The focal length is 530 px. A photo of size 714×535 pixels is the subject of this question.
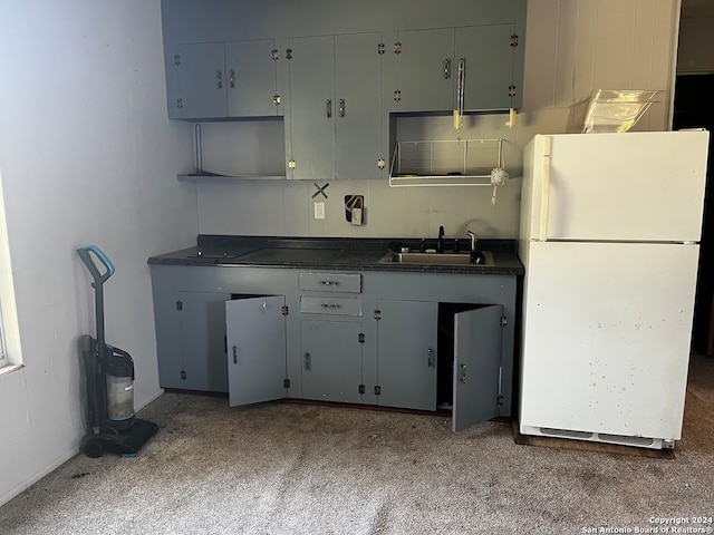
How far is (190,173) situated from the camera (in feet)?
12.0

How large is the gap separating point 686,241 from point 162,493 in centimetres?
261

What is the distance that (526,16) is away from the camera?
9.43ft

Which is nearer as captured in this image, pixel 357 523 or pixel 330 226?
pixel 357 523

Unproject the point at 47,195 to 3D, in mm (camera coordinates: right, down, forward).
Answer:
(-1424, -331, 2447)

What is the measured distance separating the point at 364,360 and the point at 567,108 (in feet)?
6.39

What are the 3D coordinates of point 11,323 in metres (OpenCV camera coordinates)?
(-1.50, 0.25, 2.31)

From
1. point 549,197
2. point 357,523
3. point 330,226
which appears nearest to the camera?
point 357,523

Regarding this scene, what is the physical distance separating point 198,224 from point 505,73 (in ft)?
7.42

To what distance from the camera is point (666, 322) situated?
2.51 metres

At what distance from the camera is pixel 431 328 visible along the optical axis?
9.71 feet

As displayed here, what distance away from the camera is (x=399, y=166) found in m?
3.44

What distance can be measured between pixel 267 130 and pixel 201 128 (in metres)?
0.48

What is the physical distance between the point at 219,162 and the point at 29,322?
1.72 m

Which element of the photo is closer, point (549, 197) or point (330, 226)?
point (549, 197)

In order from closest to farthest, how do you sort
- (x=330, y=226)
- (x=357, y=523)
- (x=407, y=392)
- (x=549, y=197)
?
1. (x=357, y=523)
2. (x=549, y=197)
3. (x=407, y=392)
4. (x=330, y=226)

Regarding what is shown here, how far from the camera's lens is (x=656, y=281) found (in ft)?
8.13

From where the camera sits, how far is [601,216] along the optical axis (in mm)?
2477

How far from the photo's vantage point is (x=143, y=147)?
3.15 meters

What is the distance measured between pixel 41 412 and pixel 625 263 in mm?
2788

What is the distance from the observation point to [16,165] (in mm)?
2273

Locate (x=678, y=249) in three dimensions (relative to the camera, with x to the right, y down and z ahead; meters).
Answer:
(1.47, -0.08, 2.44)
